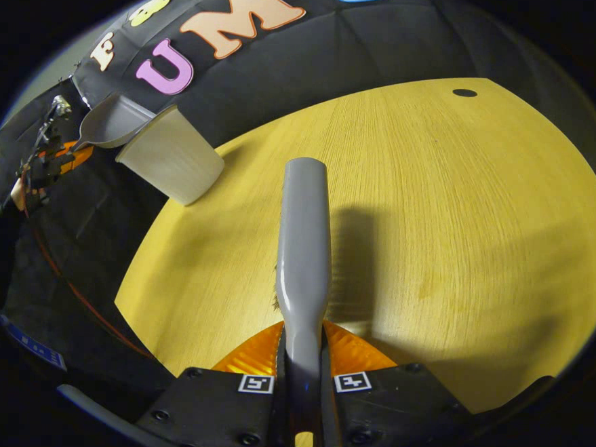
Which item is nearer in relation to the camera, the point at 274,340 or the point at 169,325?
the point at 274,340

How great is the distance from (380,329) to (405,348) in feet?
0.08

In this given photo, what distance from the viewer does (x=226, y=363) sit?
0.08 m

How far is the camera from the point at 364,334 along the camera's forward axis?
12.6 centimetres

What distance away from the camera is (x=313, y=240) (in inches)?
4.47

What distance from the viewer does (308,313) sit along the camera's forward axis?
95mm

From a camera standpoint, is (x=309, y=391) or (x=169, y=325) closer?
(x=309, y=391)

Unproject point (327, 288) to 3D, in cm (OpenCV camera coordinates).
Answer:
(1.4, 3.7, 10.3)

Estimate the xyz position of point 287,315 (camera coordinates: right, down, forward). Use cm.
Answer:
(-0.5, 5.1, 9.7)

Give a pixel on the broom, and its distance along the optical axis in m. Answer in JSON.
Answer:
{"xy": [303, 250], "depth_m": 0.111}

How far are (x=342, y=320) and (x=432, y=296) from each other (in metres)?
0.07

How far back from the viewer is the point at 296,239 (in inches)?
4.49

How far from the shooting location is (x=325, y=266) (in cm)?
10.8

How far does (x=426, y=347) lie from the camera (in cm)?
9.9

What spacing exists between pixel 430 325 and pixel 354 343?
0.06 metres

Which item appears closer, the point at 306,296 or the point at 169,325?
the point at 306,296

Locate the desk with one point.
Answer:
[443,216]

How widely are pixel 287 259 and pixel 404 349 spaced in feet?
0.34

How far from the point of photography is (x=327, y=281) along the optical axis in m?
0.10
